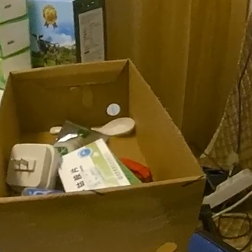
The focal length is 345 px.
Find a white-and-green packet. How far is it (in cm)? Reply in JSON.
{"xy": [94, 171], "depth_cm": 42.1}
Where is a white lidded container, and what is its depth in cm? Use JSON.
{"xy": [30, 166], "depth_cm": 42.9}
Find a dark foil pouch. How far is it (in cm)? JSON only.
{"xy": [74, 132], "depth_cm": 57.8}
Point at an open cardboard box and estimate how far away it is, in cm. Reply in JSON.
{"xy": [92, 228], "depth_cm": 33.4}
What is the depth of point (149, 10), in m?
0.91
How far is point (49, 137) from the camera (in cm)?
63.1
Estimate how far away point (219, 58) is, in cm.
101.0
